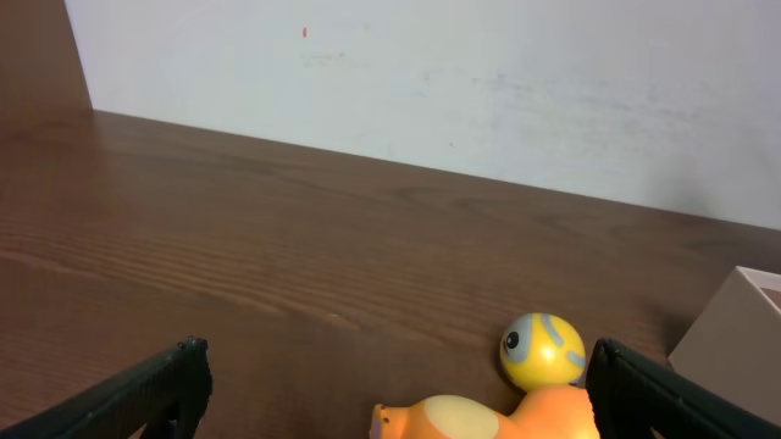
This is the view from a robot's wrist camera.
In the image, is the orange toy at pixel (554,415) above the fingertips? no
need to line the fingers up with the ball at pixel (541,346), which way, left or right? right
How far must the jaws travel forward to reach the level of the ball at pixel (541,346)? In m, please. 0.130 m
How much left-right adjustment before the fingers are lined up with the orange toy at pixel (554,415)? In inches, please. 3.5 in right
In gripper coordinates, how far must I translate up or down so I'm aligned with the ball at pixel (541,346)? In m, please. 0.120 m down
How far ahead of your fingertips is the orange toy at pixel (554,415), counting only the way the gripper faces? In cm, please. 7.4 cm
